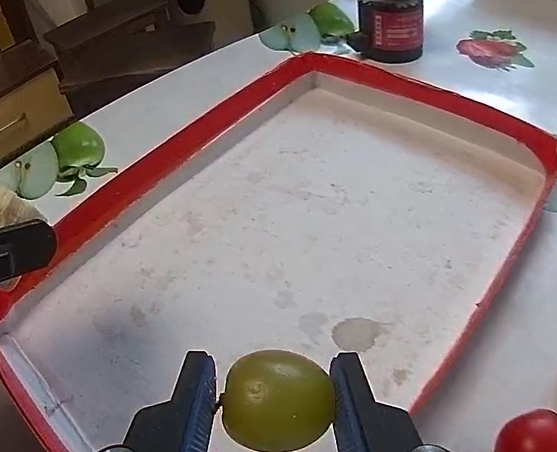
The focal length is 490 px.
In terms of distance to the camera, which is greater: the spot at pixel column 451, row 212 or the spot at pixel column 450, row 426?
Answer:
The spot at pixel column 451, row 212
Can you tell how far the spot at pixel column 304, row 287 is from the camera? I need it in cm.
Answer:
About 24.2 centimetres
Report the depth value at the spot at pixel column 403, row 329. I need it in cm.
Answer:
About 21.9 centimetres
